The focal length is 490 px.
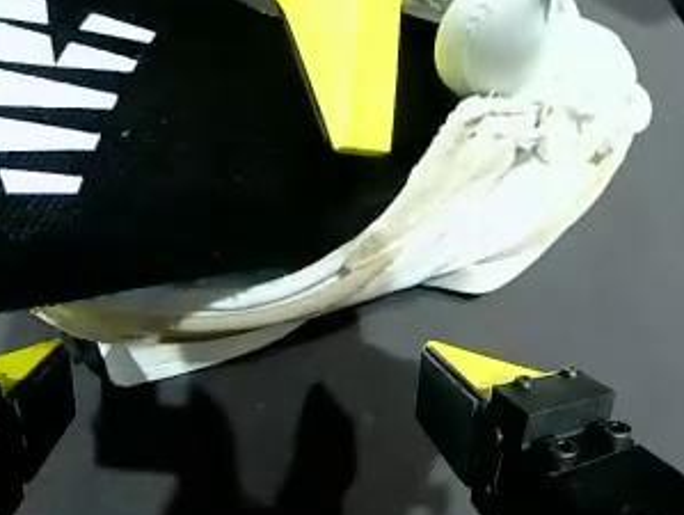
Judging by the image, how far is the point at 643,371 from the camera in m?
0.23

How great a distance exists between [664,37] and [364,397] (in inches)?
14.19

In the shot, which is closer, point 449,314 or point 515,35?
point 515,35

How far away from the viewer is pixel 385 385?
19.7cm

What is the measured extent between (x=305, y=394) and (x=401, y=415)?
4.1cm

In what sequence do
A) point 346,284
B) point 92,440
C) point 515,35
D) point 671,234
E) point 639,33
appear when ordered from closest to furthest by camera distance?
point 515,35, point 346,284, point 92,440, point 671,234, point 639,33

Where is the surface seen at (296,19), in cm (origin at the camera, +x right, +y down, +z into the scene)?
(-0.8, -4.4, 8.3)

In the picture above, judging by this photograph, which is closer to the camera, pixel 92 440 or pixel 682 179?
pixel 92 440

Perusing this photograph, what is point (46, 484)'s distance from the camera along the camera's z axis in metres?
0.16

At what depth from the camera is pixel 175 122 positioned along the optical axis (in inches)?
2.51

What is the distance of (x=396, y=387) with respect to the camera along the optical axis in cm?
19.7

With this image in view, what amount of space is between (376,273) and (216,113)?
6.4 centimetres

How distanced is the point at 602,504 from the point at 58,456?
187 mm

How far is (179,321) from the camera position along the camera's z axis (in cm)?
10.9

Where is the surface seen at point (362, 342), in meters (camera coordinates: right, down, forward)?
(0.009, 0.035, 0.199)

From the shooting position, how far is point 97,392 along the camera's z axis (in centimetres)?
17.0

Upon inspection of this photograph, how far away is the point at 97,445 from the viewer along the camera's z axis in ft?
0.54

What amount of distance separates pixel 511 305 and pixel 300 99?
6.42 inches

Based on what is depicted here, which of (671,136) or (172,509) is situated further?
(671,136)

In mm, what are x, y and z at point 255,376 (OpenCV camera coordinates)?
(-33, 48, 186)

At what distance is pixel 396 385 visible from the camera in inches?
7.77

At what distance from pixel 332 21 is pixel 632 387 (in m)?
0.24

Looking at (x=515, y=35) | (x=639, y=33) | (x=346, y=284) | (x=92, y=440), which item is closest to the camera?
(x=515, y=35)
